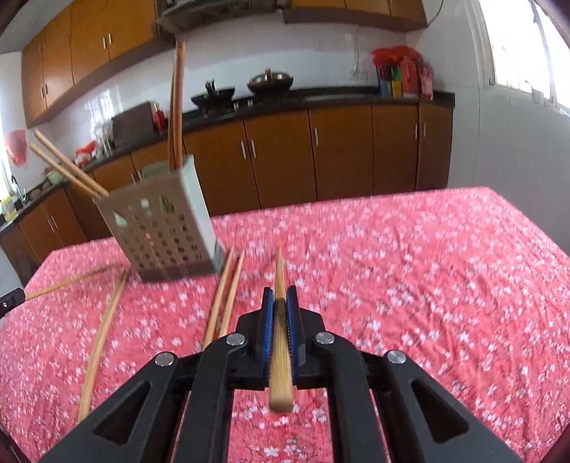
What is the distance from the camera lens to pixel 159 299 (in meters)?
0.24

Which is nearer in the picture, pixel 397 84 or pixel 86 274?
pixel 86 274

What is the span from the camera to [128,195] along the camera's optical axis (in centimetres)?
20.0

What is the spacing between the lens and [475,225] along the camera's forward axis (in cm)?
28.4

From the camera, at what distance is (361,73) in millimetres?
1477

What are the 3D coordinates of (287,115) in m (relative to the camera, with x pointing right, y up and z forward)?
(0.016, 0.636, 1.150)

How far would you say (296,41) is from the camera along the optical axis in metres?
1.31

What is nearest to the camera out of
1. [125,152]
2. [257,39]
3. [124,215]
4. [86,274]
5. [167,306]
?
[124,215]

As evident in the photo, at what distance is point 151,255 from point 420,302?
311 millimetres

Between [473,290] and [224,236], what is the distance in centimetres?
34.5

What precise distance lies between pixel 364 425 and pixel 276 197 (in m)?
1.41

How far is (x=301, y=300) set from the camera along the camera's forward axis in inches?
8.93

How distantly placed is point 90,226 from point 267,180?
1.42 meters

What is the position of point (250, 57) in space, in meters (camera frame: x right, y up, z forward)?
(-0.252, 1.301, 1.349)

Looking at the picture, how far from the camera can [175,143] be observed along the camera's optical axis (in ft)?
0.57

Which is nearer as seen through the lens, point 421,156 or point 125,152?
point 125,152

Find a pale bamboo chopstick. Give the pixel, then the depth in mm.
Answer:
(281, 367), 65 mm

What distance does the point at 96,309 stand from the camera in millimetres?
230
